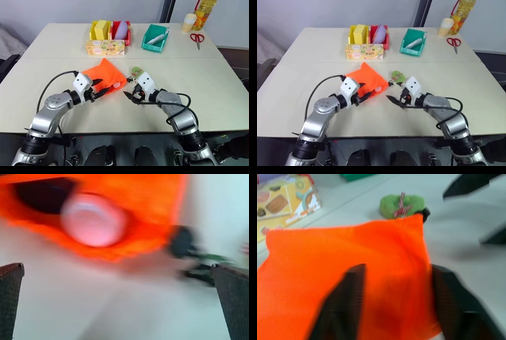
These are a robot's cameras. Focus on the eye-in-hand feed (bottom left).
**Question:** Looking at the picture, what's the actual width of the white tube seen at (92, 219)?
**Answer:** 3.6 cm

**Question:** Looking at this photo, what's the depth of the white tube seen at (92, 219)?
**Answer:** 14.7 cm

